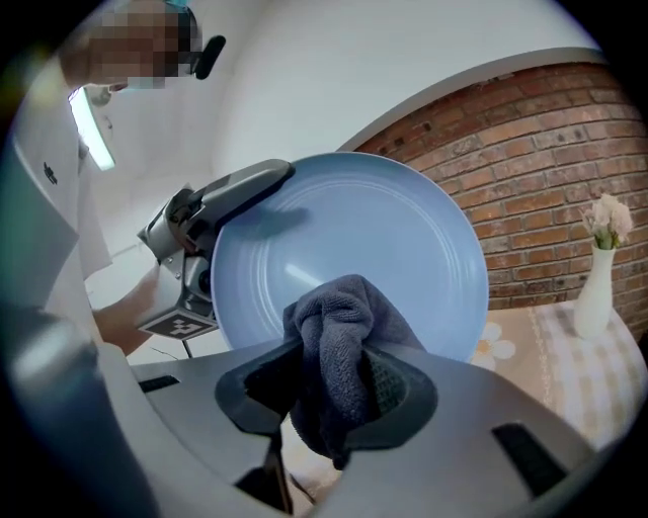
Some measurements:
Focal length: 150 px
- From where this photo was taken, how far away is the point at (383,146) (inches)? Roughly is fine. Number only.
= 22
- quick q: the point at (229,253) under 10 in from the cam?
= Yep
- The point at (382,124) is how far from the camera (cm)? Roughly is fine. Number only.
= 45
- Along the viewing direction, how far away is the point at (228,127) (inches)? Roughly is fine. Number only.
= 50
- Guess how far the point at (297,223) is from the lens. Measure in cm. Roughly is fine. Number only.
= 17
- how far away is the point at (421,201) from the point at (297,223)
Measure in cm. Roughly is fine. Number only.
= 15
